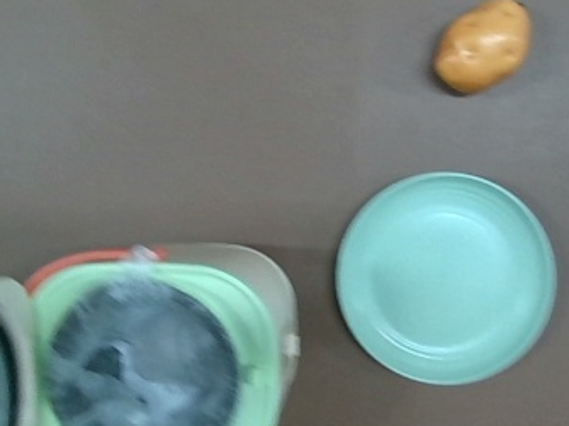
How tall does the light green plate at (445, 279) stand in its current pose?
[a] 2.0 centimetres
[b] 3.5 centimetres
[a] 2.0 centimetres
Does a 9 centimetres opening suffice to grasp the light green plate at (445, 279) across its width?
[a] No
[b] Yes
[a] No
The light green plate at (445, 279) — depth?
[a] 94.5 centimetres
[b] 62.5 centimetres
[b] 62.5 centimetres
